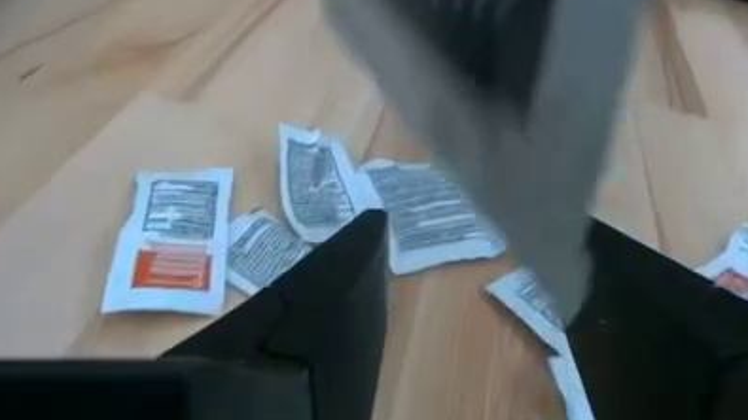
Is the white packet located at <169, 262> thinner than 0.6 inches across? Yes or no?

no

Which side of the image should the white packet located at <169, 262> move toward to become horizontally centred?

right

